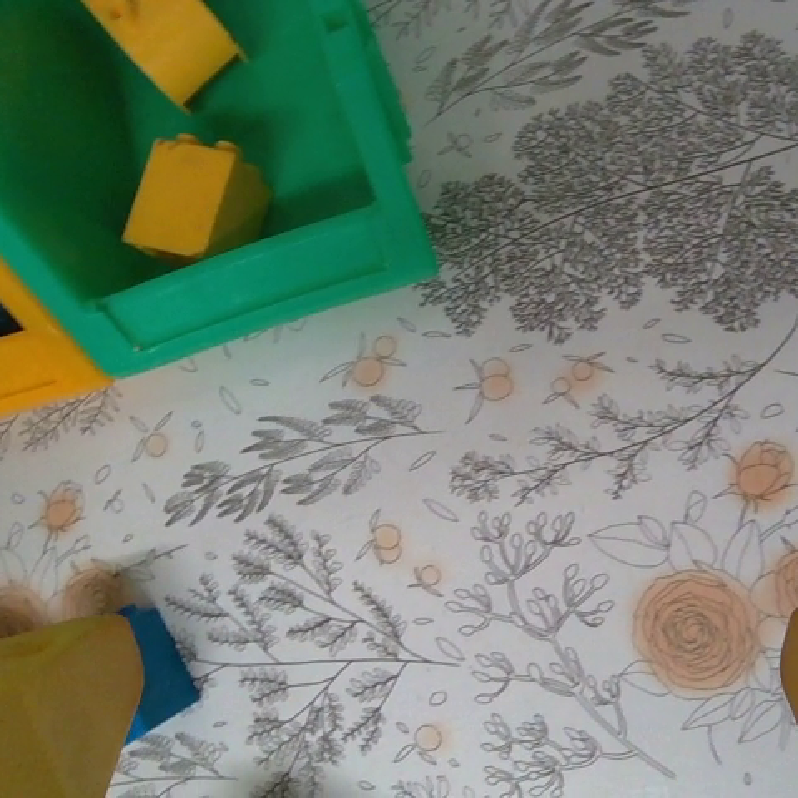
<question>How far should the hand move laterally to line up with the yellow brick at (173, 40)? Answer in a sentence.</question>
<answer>The TCP must translate sideways to align with the yellow brick at (173, 40), by 0.099 metres to the left.</answer>
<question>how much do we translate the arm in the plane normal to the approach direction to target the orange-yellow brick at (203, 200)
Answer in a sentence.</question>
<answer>The sideways and vertical offset from the gripper's axis to the orange-yellow brick at (203, 200) is 0.085 metres to the left and 0.040 metres up.</answer>
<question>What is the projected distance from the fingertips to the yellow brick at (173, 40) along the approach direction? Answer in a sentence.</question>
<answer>Along the tool axis, the yellow brick at (173, 40) sits beyond the tool tip by 0.190 metres.</answer>
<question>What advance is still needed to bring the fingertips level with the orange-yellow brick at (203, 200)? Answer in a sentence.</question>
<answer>In the pointing direction, the distance still to close between the jaws and the orange-yellow brick at (203, 200) is 0.158 metres.</answer>
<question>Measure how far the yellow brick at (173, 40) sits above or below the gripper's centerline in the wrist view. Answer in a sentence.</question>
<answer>In gripper coordinates, the vertical delta from the gripper's pointing axis to the yellow brick at (173, 40) is 0.090 metres up.</answer>
